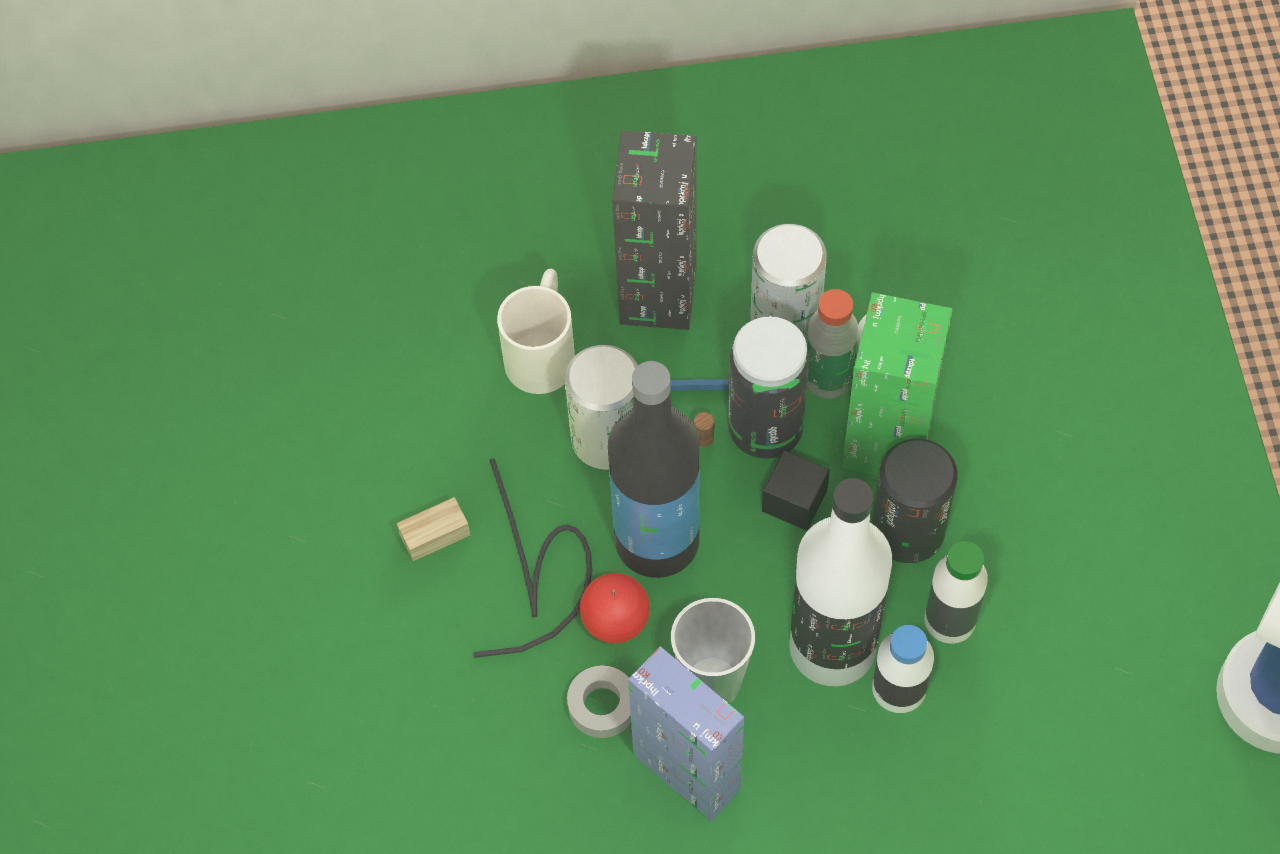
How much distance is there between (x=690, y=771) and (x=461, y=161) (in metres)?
0.697

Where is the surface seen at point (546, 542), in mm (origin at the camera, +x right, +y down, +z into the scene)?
(-84, 103, 2075)

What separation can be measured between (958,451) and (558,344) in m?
0.377

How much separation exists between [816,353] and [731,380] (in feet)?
0.315

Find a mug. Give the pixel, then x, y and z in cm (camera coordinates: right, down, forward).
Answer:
(536, 336), at (-9.7, -8.5, 217.4)

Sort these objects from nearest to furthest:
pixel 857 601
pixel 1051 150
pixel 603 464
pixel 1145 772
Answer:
1. pixel 857 601
2. pixel 1145 772
3. pixel 603 464
4. pixel 1051 150

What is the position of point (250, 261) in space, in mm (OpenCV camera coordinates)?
(-373, -159, 2224)

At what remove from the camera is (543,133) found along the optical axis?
228.4 cm

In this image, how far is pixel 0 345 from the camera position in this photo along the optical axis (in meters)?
2.187

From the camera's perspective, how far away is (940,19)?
233.8 cm

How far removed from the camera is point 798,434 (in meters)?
2.098

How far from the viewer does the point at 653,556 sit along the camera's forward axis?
2021mm

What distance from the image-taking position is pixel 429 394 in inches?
84.75

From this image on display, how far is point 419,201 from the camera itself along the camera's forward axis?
2.251 metres

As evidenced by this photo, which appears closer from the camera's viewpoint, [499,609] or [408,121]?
[499,609]

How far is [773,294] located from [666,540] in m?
0.252

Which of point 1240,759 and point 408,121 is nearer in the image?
point 1240,759

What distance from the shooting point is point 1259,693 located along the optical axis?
1950 millimetres
